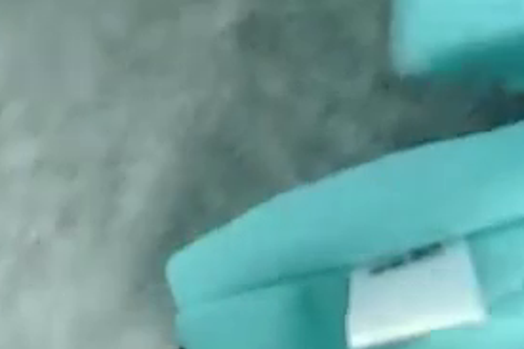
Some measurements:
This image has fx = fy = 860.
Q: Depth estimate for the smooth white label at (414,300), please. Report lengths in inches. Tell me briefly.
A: The smooth white label at (414,300) has a depth from the camera of 5.0in.
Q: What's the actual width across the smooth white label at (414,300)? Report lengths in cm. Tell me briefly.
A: The true width of the smooth white label at (414,300) is 1.1cm.
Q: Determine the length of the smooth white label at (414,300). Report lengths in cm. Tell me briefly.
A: The overall length of the smooth white label at (414,300) works out to 2.0cm.
